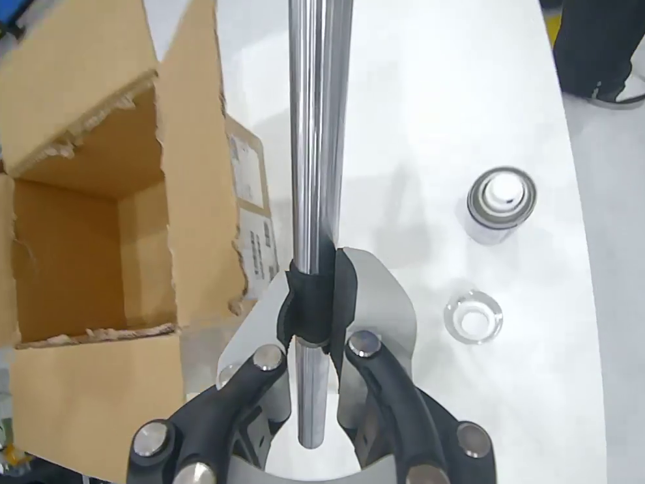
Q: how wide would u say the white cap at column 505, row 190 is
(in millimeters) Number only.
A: 26
